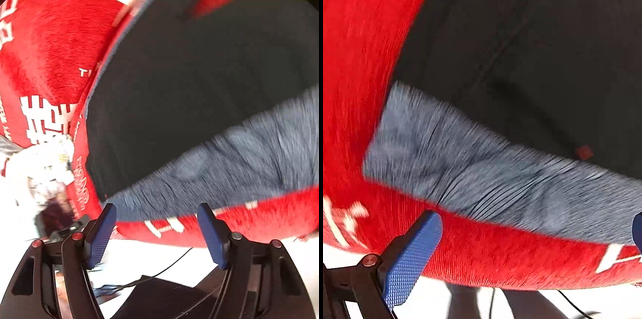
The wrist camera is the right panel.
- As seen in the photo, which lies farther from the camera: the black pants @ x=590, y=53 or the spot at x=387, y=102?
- The black pants @ x=590, y=53
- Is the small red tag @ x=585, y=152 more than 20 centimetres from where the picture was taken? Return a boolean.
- False
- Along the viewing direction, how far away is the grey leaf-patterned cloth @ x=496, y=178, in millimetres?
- 152 millimetres
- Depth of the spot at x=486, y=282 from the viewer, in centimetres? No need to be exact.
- 19 centimetres
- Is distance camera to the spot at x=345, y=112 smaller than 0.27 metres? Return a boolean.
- True
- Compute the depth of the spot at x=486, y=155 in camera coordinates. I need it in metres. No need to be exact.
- 0.15 metres
